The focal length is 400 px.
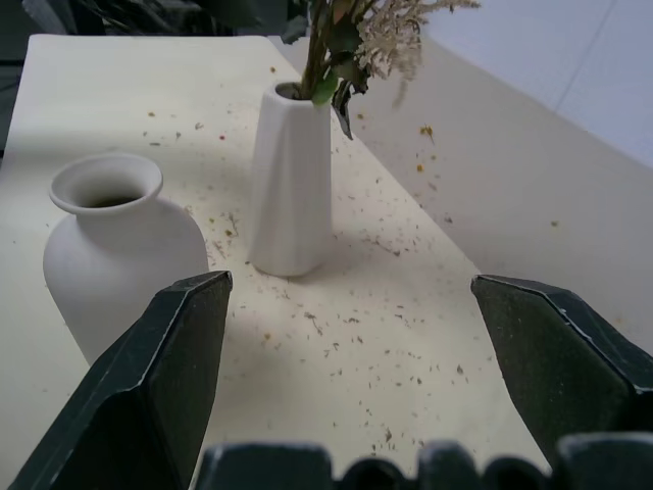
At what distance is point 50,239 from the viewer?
0.605ft

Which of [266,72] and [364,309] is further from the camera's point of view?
[266,72]

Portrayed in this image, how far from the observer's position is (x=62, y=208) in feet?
0.529

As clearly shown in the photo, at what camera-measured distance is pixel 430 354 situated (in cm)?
29.7

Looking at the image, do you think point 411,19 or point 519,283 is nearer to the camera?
point 519,283

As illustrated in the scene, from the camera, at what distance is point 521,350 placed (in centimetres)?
8.2

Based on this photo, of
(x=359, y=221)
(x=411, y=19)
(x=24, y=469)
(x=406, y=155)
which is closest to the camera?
(x=24, y=469)

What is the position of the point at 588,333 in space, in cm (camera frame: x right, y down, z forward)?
(4.4, 1.5, 6.6)

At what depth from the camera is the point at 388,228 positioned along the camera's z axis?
1.316 ft

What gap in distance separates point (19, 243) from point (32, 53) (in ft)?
1.468

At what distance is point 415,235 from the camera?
399 mm

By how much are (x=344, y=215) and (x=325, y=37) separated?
20.1 cm

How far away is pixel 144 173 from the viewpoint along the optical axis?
19.3 cm

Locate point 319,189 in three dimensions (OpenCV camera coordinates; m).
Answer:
(-0.001, -0.039, 0.285)

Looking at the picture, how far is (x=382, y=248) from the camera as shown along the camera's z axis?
1.236 ft

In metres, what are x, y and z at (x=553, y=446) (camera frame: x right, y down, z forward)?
(0.042, 0.037, 0.072)

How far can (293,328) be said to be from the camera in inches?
11.66

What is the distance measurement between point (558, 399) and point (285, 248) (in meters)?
0.247

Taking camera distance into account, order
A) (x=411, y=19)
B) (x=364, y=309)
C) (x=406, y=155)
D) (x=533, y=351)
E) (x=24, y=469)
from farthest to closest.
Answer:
(x=406, y=155)
(x=364, y=309)
(x=411, y=19)
(x=533, y=351)
(x=24, y=469)

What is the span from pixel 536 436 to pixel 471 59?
84.5cm

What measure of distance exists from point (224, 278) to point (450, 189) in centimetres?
41.5

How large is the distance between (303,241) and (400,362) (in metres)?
0.113
